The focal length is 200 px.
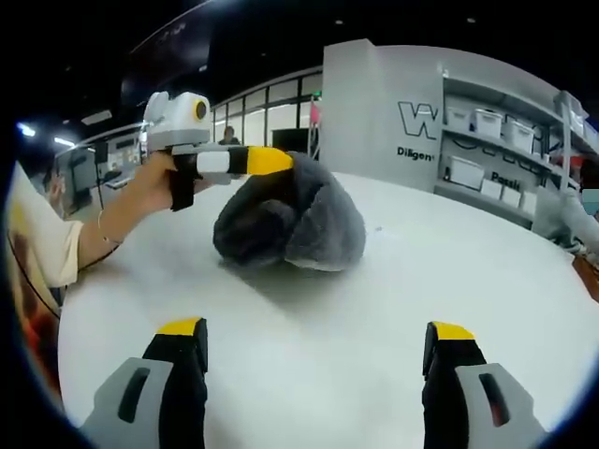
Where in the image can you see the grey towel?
[291,224]

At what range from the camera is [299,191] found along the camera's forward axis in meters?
0.189

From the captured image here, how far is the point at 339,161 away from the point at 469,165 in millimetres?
1765

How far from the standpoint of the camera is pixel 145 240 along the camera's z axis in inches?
12.20

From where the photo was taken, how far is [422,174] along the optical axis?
2.125 meters

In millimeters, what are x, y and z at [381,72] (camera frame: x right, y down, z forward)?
(939, -2135, 1853)

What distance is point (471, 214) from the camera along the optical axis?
55.4cm

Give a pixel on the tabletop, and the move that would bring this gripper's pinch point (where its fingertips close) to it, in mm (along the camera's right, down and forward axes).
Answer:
[393,309], offset (83, 31, 72)

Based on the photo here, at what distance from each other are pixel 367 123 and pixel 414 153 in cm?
73.7

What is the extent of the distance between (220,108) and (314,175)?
648.8 centimetres

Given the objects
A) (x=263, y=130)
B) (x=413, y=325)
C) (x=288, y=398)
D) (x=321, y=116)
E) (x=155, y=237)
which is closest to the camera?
(x=288, y=398)

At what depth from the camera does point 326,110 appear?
2.483 m

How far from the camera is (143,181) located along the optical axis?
0.163m

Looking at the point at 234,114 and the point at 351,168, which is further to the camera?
the point at 234,114

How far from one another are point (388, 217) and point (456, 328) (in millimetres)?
413

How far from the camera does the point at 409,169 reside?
7.264 ft

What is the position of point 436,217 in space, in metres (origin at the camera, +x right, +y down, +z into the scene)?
(0.363, -0.045, 0.487)

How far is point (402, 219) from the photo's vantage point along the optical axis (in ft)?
1.497

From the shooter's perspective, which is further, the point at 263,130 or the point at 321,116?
the point at 263,130
